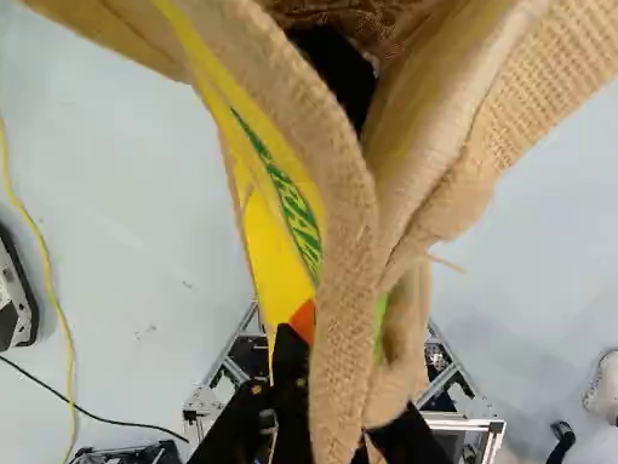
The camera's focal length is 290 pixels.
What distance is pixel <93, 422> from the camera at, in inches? approx. 47.4 inches
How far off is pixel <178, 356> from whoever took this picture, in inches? approx. 43.7 inches
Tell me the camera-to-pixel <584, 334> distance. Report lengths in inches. approx. 38.1 inches
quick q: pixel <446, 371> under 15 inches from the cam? no
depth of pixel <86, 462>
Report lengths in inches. approx. 46.8 inches
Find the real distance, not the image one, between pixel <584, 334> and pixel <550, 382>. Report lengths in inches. approx. 8.8 inches
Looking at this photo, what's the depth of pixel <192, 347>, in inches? approx. 43.2 inches
